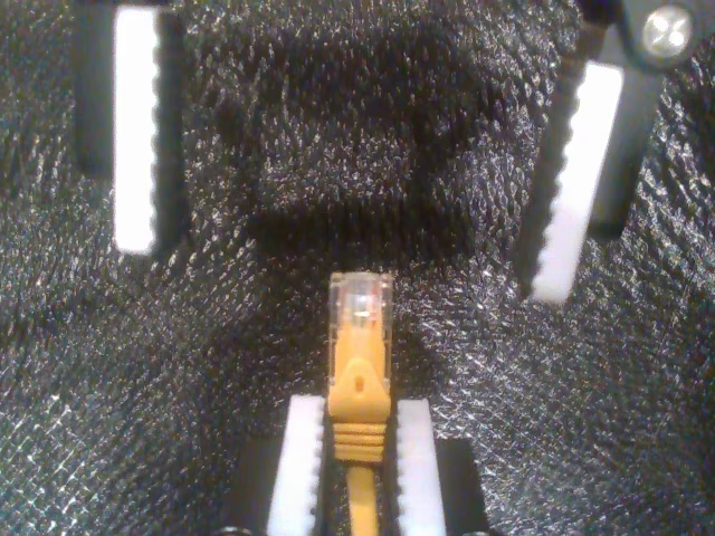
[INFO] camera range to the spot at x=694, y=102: 0.402 meters.
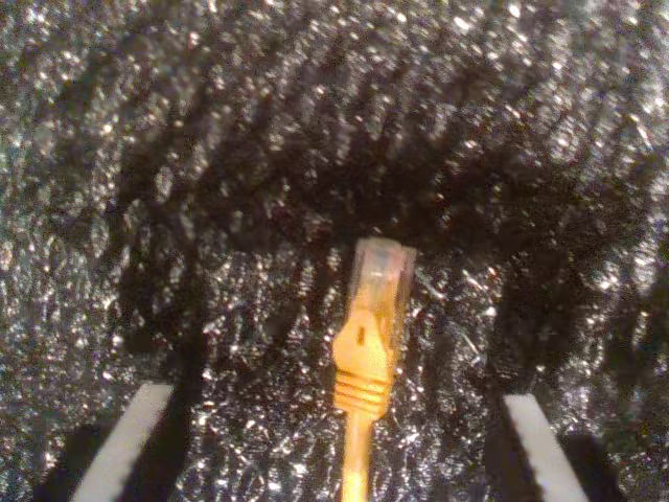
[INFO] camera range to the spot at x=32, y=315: 0.141 meters.
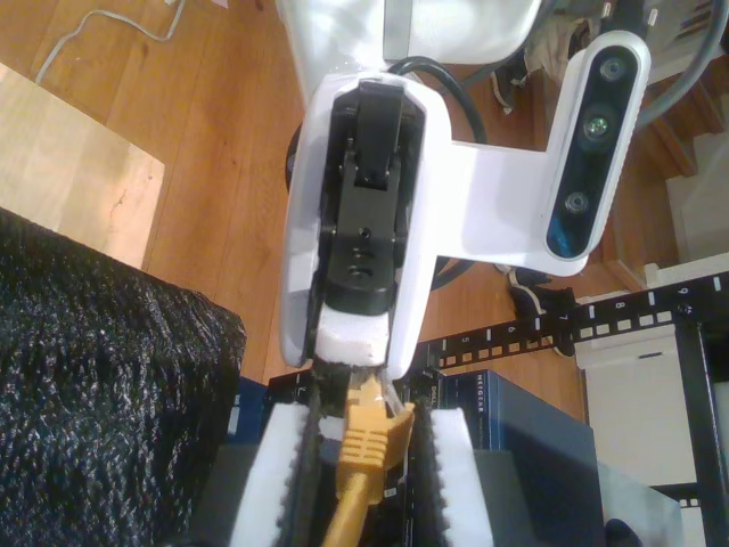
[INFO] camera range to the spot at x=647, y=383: 3.375 meters.
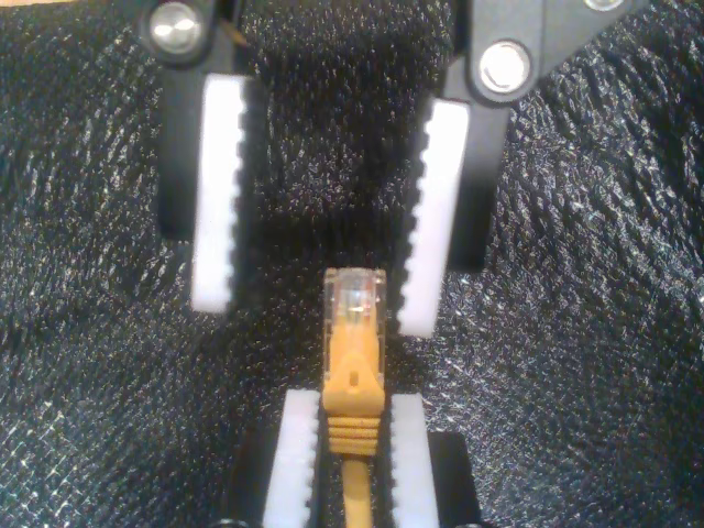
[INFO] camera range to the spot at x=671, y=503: 0.385 meters.
